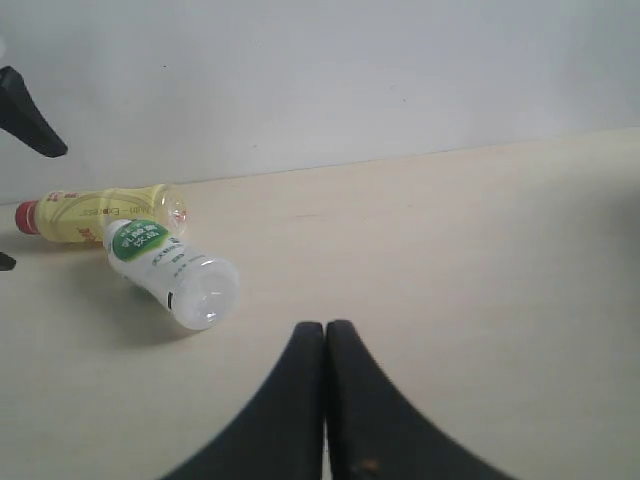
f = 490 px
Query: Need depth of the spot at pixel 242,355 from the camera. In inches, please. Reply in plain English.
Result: Close to 16 inches.
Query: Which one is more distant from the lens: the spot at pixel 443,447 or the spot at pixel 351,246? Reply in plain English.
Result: The spot at pixel 351,246, by depth.
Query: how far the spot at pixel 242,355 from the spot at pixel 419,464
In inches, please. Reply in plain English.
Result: I'd say 14 inches.
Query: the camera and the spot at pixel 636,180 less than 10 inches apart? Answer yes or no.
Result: no
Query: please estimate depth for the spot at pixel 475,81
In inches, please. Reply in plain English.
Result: Close to 25 inches.
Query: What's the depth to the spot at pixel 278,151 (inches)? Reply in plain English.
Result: It's roughly 27 inches from the lens.
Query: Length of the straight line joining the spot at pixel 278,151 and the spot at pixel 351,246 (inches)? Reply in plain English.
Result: Around 9 inches, point to point.
